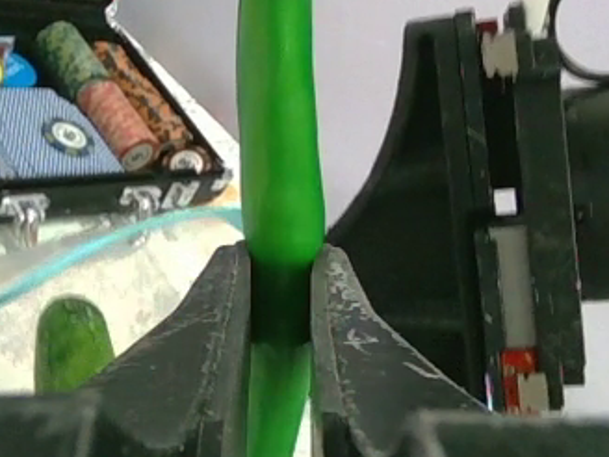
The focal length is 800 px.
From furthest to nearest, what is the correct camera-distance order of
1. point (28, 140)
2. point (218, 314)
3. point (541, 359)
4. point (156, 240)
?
point (156, 240)
point (28, 140)
point (541, 359)
point (218, 314)

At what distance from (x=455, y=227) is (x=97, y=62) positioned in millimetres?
509

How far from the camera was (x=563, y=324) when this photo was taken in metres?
0.185

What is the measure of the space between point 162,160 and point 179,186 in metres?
0.042

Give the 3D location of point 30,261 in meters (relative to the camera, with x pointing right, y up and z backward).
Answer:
(-0.176, -0.020, -0.513)

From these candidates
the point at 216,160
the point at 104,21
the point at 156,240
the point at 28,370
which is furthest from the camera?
the point at 104,21

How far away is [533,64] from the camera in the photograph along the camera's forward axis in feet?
0.581

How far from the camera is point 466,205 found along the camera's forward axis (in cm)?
19.4

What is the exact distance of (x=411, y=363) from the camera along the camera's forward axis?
93 mm

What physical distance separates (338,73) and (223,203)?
6.64 inches

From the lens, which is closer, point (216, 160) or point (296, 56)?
point (296, 56)

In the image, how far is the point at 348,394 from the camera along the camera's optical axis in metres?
0.081

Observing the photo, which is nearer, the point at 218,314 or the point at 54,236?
the point at 218,314

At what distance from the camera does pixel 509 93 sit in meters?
0.186

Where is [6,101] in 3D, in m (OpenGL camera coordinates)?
(-0.217, 0.093, -0.571)

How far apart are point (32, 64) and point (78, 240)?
185 millimetres

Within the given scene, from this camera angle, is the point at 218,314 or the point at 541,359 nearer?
the point at 218,314

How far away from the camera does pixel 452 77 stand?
0.189 metres

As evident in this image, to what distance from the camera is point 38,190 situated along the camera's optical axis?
0.509m

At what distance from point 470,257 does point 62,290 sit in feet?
1.235

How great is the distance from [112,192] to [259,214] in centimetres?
44.9

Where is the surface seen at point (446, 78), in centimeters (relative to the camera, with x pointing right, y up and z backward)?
(3.4, 3.6, -19.0)

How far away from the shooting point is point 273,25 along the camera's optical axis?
117mm
